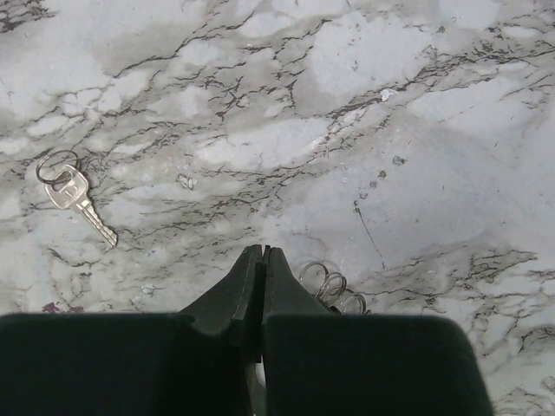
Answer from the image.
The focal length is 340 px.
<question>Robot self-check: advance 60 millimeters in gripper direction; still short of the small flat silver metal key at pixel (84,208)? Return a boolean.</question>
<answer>False</answer>
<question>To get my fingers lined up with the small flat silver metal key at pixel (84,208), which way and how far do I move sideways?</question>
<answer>108 millimeters to the left.</answer>
